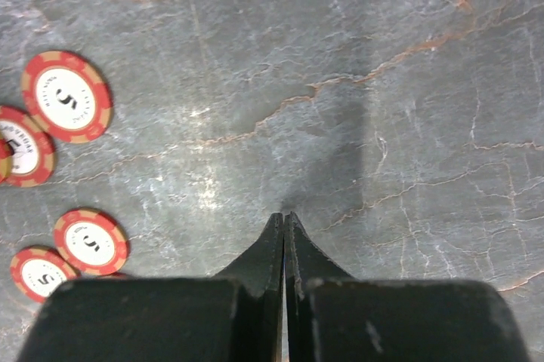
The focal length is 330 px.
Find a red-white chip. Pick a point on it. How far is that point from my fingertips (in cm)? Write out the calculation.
Where the fingertips would meet: at (284, 218), depth ≈ 15.0 cm
Red-white chip: at (29, 143), depth ≈ 15.2 cm
Ahead = object depth - fingertip depth = 15.2 - 15.0 = 0.2 cm
Right of the fingertips ≈ -11.9 cm
Down from the fingertips ≈ -3.5 cm
Total distance = √(ahead² + right² + down²) = √(0.2² + (-11.9)² + (-3.5)²) = 12.4 cm
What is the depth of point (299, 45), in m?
0.129
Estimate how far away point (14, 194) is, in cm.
16.7
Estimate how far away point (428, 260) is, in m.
0.161
